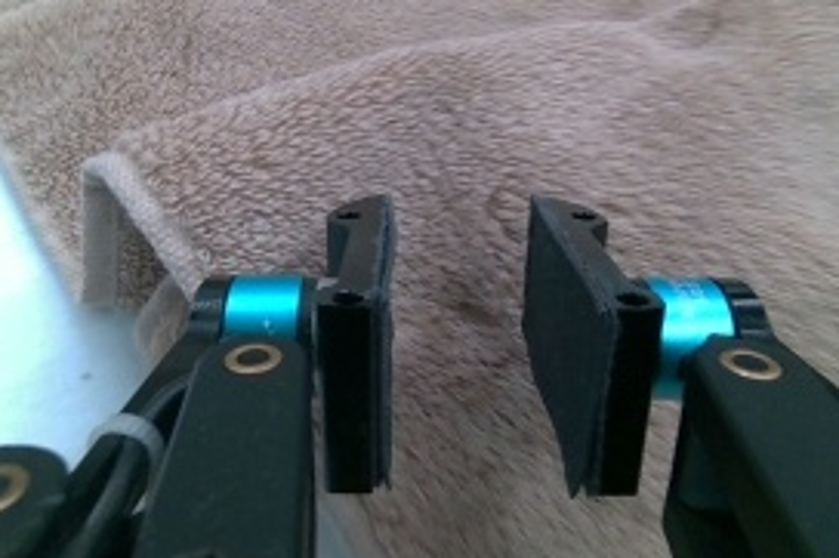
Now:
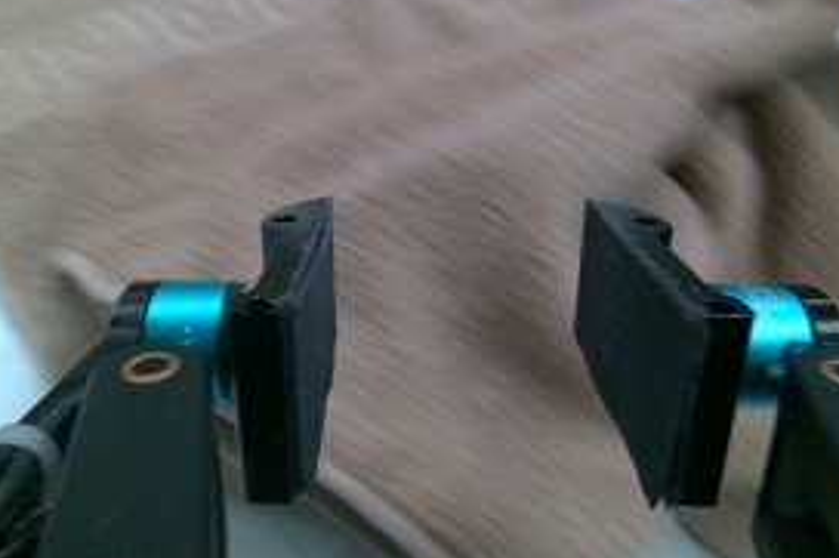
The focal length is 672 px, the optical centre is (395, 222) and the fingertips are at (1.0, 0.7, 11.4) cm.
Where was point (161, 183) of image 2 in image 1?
[217, 82]
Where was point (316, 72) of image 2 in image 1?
out of view
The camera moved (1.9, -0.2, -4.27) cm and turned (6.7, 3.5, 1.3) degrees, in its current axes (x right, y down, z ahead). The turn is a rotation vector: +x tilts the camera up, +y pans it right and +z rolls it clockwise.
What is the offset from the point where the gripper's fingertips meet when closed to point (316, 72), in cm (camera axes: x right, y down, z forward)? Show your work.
In image 1: out of view, so can't triangulate
Depth by eye ≈ 28.0 cm
Right of the camera = (x - centre x) × depth / focal length = (316 - 395) × 28.0 / 672 = -3.3 cm
Down from the camera = (y - centre y) × depth / focal length = (72 - 222) × 28.0 / 672 = -6.2 cm
Offset = (right, down, depth) - fingertips = (-3.3, -6.2, 28.0) - (1.0, 0.7, 11.4) = (-4.3, -6.9, 16.6) cm
Between the fingers? no
